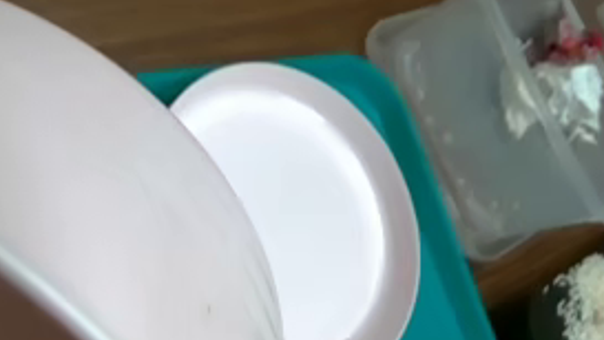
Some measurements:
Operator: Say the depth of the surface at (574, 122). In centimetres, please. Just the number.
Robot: 59.4
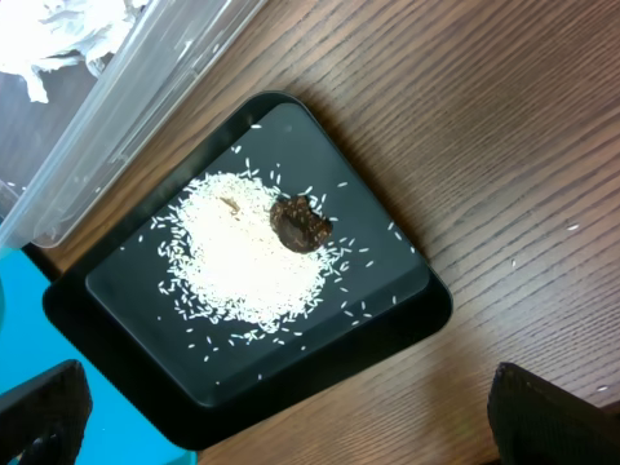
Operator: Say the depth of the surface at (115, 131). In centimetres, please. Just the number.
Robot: 27.9
